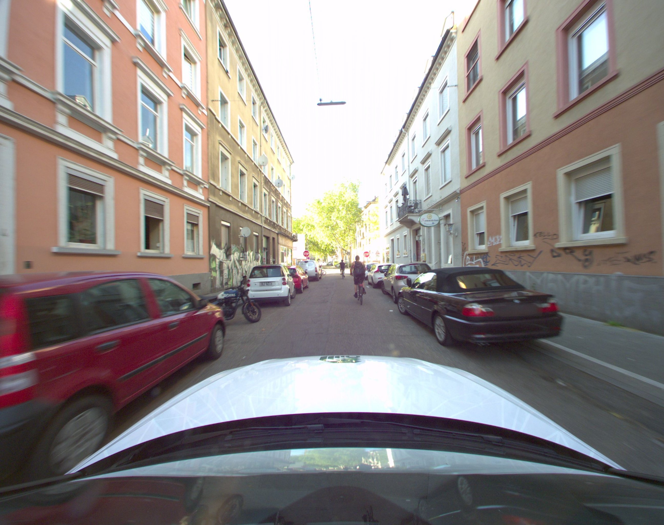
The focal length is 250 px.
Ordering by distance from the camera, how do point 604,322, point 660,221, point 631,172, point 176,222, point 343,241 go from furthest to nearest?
point 343,241, point 176,222, point 604,322, point 631,172, point 660,221

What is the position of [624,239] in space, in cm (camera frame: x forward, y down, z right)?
(497, -42, 575)

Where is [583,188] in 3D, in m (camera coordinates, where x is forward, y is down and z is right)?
(5.96, -1.72, 5.93)

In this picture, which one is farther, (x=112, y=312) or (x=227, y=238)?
(x=227, y=238)

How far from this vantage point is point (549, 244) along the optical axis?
672cm

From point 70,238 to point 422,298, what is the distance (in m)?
8.14

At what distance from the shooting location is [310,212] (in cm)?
6315

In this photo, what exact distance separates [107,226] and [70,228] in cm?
91

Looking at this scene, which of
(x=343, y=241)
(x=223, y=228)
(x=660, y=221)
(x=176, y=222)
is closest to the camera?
(x=660, y=221)

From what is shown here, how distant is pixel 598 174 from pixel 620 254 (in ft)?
6.21

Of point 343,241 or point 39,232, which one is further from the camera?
point 343,241

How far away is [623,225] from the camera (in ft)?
16.3

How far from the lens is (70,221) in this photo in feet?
18.9

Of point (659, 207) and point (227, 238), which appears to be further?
point (227, 238)

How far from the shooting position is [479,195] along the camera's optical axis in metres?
10.0

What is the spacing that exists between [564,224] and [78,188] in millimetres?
12026

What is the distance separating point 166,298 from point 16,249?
4.47 metres

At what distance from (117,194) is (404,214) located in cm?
1526

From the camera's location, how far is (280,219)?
2669 centimetres

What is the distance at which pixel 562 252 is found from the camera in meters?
6.36

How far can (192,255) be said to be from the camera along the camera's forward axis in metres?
10.3

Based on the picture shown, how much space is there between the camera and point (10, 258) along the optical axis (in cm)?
467

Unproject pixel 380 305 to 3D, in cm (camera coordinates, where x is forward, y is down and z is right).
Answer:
(861, 153, 150)
